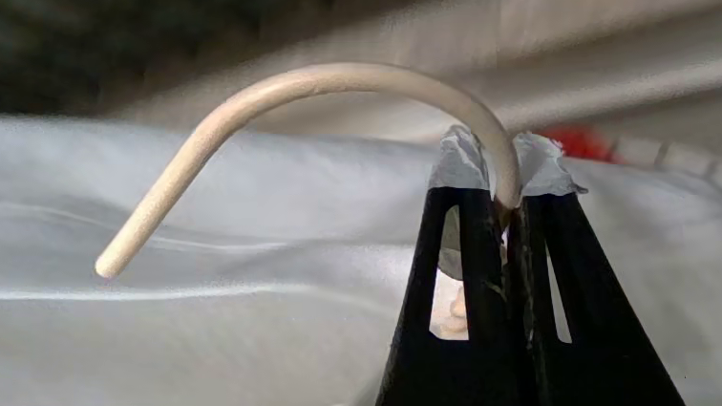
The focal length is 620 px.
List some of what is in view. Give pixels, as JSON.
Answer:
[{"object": "hanger", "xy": [307, 91]}]

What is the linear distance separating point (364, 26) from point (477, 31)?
182 mm

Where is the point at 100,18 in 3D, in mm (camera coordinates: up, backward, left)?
(266, -933, 368)

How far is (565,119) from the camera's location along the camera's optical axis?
782 mm

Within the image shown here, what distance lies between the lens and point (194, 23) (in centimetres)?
90.7

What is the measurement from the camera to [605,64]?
66.3 centimetres

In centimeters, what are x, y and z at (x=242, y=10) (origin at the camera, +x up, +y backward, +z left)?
(26.4, -86.6, 15.9)

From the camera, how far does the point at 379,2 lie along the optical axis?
2.479 ft

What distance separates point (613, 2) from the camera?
21.87 inches

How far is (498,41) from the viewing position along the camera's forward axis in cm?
65.1

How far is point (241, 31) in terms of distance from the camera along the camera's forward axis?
2.953 feet

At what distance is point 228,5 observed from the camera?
2.809 feet
